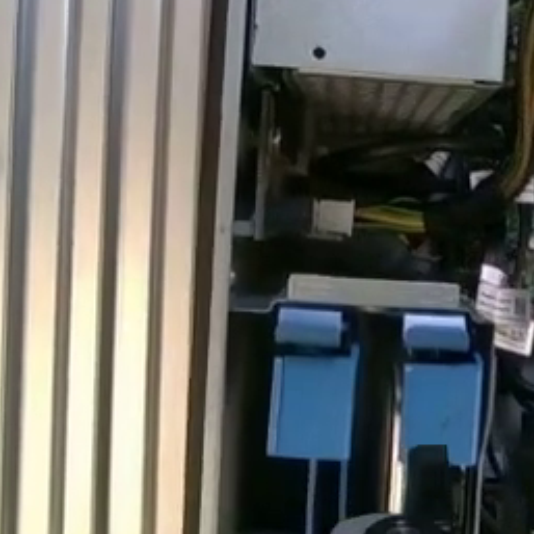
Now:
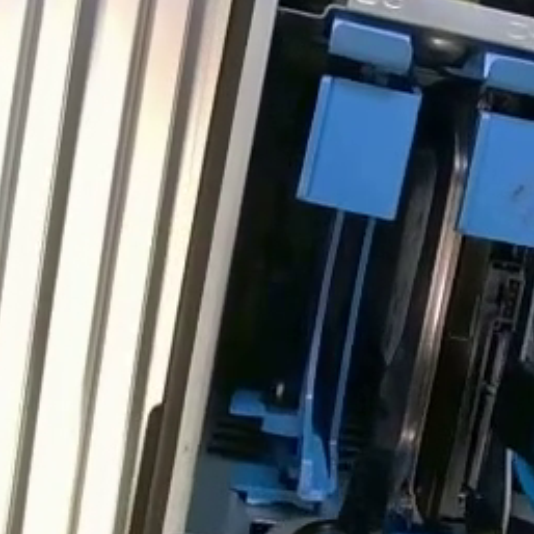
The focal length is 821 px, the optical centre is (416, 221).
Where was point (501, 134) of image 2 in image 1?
[423, 379]
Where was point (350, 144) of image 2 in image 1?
[304, 406]
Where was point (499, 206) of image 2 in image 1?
[432, 436]
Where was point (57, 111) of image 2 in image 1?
[94, 326]
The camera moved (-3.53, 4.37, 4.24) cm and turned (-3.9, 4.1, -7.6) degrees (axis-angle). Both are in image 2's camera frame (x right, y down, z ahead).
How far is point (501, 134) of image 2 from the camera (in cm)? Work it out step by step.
In image 1: (423, 379)
Lens distortion: small
With the camera's turn undone = (423, 379) rotated by (3.9, -4.1, 7.6) degrees = (347, 318)
Disparity in y = 318 − 134 = 184 px
Pixels from centre = 318 − 221 = 97 px
Depth = (focal length × move down − pixels from centre × move ahead) / disparity = (821 × 4.37 − 97 × 4.24) / 184 = (3587.77 − 411.28) / 184 = 3176.49 / 184 = 17.3 cm
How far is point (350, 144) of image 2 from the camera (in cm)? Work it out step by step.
In image 1: (304, 406)
Lens distortion: small
With the camera's turn undone = (304, 406) rotated by (3.9, -4.1, 7.6) degrees = (225, 330)
Disparity in y = 330 − 144 = 186 px
Pixels from centre = 330 − 221 = 109 px
Depth = (focal length × move down − pixels from centre × move ahead) / disparity = (821 × 4.37 − 109 × 4.24) / 186 = (3587.77 − 462.16) / 186 = 3125.61 / 186 = 16.8 cm
